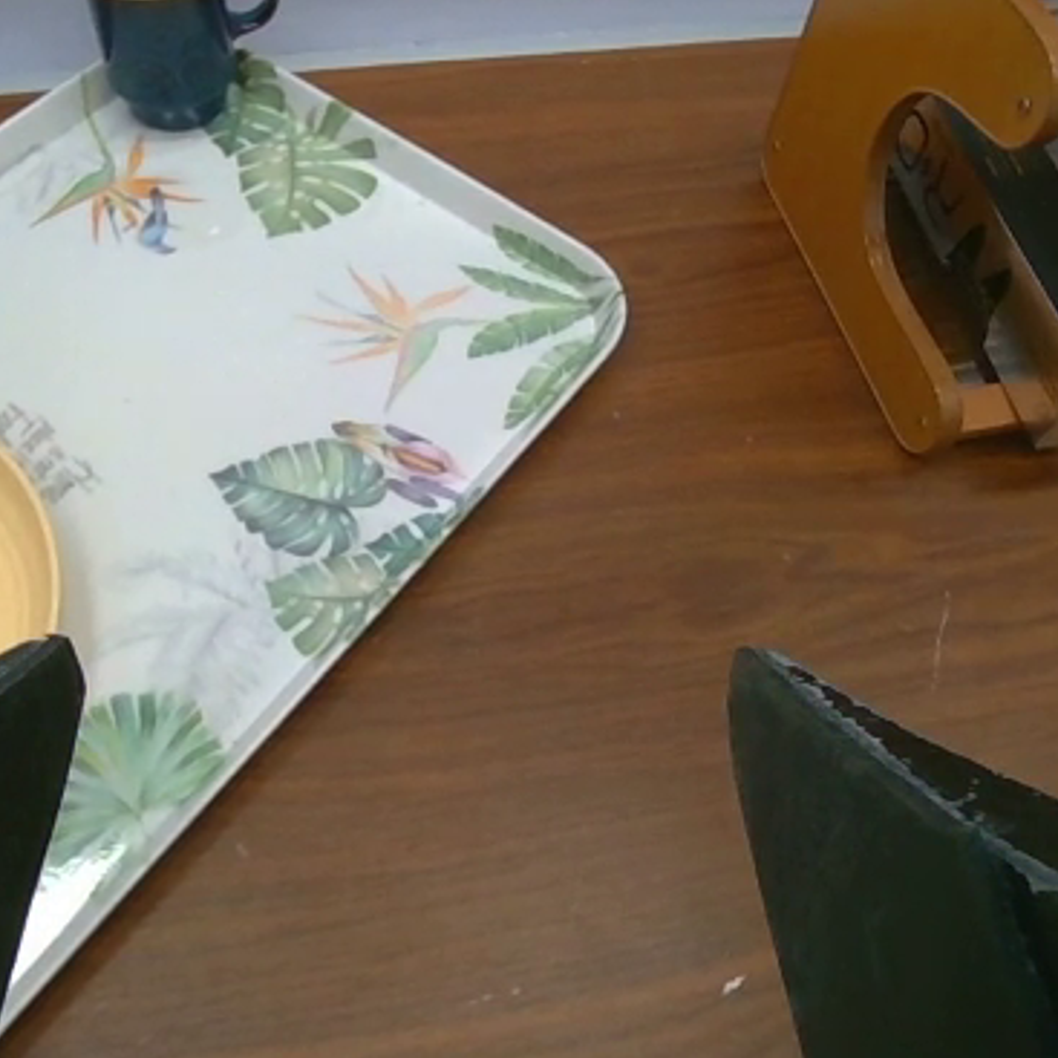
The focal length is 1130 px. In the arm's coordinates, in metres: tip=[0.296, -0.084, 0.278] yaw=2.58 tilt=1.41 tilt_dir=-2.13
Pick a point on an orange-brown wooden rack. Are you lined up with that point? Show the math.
Orange-brown wooden rack: pixel (906, 15)
Spot straight below the gripper: (407, 989)
Gap right in the image ≈ 0.185 m
Gap up in the image ≈ 0.326 m
Image right, in the arm's axes = (cos(yaw), sin(yaw)) = (cos(2.58), sin(2.58)) = (-0.846, 0.533)
Image up, in the arm's axes = (-sin(yaw), cos(yaw)) = (-0.533, -0.846)
Move = gap right × image right + gap up × image up = 0.185 × (-0.846, 0.533) + 0.326 × (-0.533, -0.846) = (-0.330, -0.177) m
New position = tip + move = (0.296, -0.084) + (-0.330, -0.177) = (-0.034, -0.261) m
Length of the move = √((-0.330)² + (-0.177)²) = 0.374 m
Lined up (within 0.02 m)? 0.374 ≥ 0.02, so no
